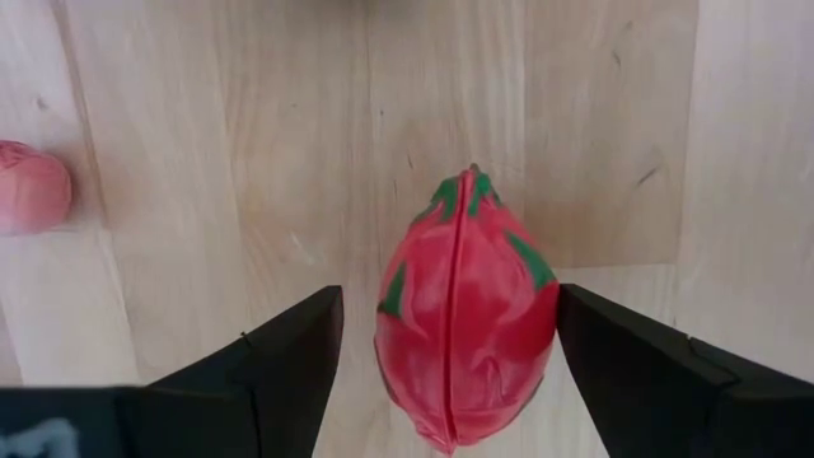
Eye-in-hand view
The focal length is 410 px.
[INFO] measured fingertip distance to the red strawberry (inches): 0.8
